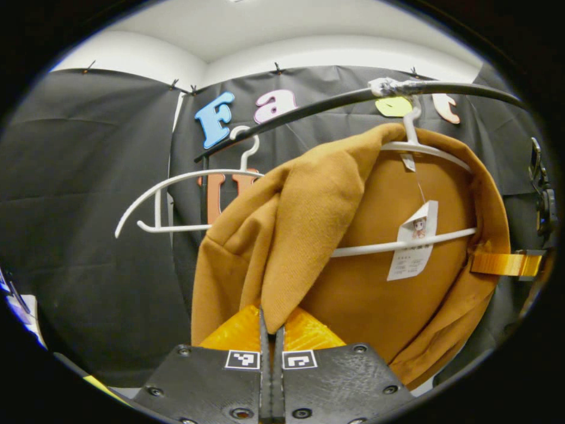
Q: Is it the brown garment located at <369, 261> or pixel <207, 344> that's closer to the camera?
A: Pixel <207, 344>.
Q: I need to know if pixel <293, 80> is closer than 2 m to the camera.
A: Yes.
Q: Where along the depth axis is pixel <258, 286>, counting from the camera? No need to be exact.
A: Roughly 0.12 m.
